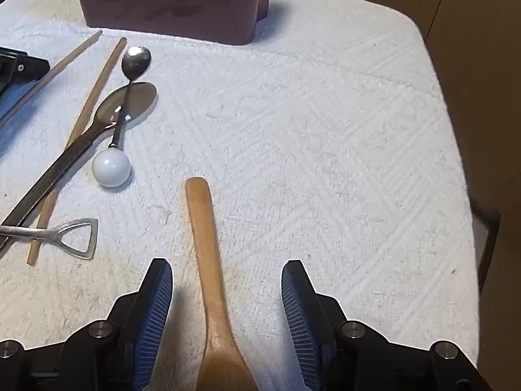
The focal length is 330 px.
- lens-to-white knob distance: 6.7 in
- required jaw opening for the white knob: 0.8 in
